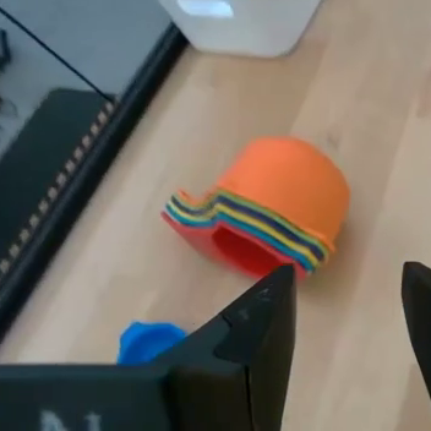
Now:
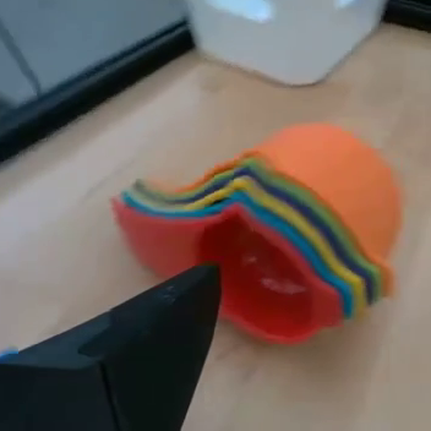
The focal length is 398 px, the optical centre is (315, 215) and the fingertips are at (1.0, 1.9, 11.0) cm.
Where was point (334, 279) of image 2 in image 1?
[293, 254]
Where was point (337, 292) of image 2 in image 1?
[296, 261]
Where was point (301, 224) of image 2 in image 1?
[263, 226]
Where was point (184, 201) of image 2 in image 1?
[199, 212]
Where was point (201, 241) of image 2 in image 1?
[216, 240]
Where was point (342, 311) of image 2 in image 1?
[303, 270]
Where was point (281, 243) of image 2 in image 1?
[255, 240]
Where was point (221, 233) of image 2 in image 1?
[225, 232]
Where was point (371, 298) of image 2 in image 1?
[320, 257]
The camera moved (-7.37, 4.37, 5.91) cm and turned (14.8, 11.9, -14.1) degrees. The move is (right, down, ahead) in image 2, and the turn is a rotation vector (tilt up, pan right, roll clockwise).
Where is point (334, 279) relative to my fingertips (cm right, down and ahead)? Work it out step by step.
Same point in image 1: (293, 254)
Lens distortion: small
Without the rotation = (293, 254) rotated by (-14.8, -11.9, 14.1) degrees = (181, 348)
Parallax in x = 181 - 334 = -153 px
Pixels from centre = 181 - 315 = -134 px
Depth = (focal length * move right - pixels from centre * move ahead) / parallax = (398 * (-7.37) - (-134) * 5.91) / (-153) = (-2933.26 - (-791.94)) / (-153) = -2141.32 / (-153) = 14.0 cm
Right of the camera = (x - centre x) * depth / focal length = (334 - 315) * 14.0 / 398 = 0.7 cm
Down from the camera = (y - centre y) * depth / focal length = (279 - 215) * 14.0 / 398 = 2.3 cm
Offset = (right, down, depth) - fingertips = (0.7, 2.3, 14.0) - (1.0, 1.9, 11.0) = (-0.3, 0.4, 3.0) cm
Between the fingers? no
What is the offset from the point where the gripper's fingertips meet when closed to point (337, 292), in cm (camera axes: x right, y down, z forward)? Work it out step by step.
Same point in image 1: (296, 261)
Lens distortion: small
Without the rotation = (296, 261) rotated by (-14.8, -11.9, 14.1) degrees = (182, 356)
Parallax in x = 182 - 337 = -155 px
Pixels from centre = 182 - 315 = -133 px
Depth = (focal length * move right - pixels from centre * move ahead) / parallax = (398 * (-7.37) - (-133) * 5.91) / (-155) = (-2933.26 - (-786.03)) / (-155) = -2147.23 / (-155) = 13.9 cm
Right of the camera = (x - centre x) * depth / focal length = (337 - 315) * 13.9 / 398 = 0.8 cm
Down from the camera = (y - centre y) * depth / focal length = (292 - 215) * 13.9 / 398 = 2.7 cm
Offset = (right, down, depth) - fingertips = (0.8, 2.7, 13.9) - (1.0, 1.9, 11.0) = (-0.2, 0.8, 2.9) cm
Between the fingers? no
